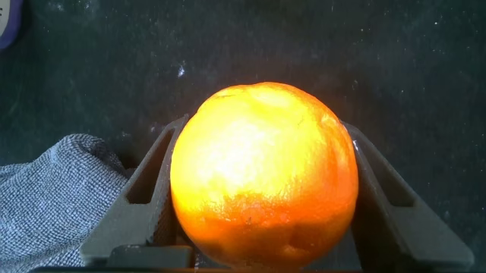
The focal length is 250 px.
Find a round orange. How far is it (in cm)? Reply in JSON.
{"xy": [263, 170], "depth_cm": 6.7}
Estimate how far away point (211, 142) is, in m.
0.074
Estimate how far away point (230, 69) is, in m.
0.130
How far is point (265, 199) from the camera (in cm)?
6.6
